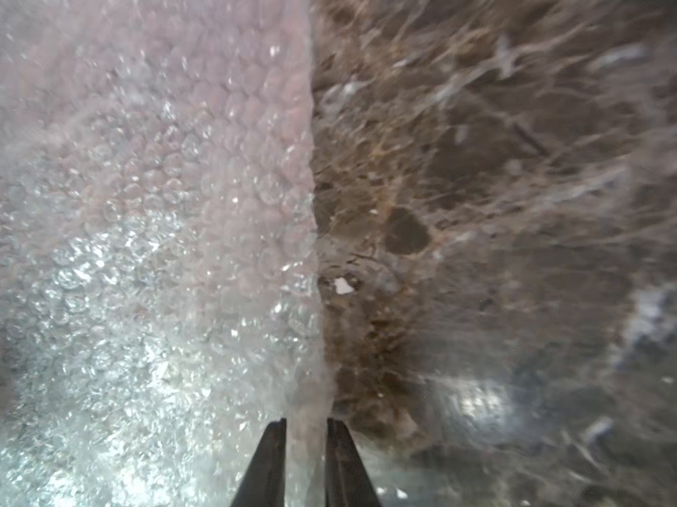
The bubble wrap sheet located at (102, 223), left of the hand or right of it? Left!
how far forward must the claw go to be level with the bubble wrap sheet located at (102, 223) The bubble wrap sheet located at (102, 223): 0.070 m.
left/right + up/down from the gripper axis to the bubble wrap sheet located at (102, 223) The gripper should go 0.097 m to the left and 0.043 m up.
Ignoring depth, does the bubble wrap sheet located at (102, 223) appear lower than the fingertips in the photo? No.
